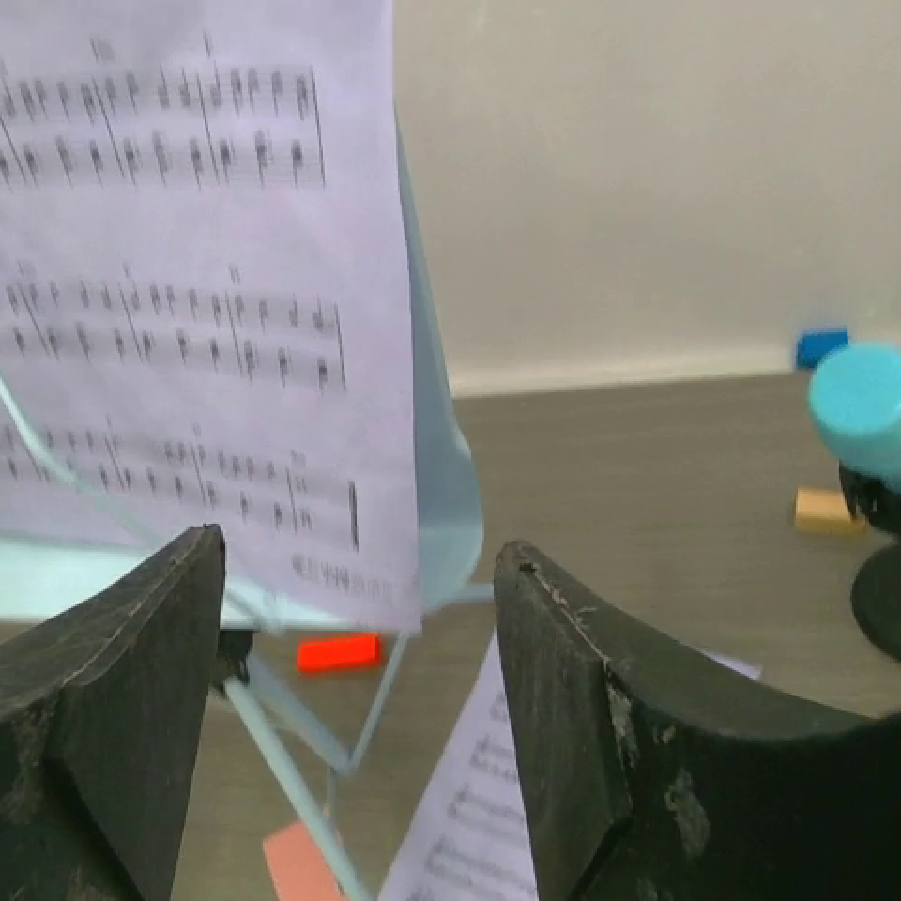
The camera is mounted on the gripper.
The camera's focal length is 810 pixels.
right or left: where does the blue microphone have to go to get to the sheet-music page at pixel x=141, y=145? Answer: left
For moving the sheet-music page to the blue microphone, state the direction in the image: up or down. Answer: down
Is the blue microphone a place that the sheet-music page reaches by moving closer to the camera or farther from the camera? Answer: farther
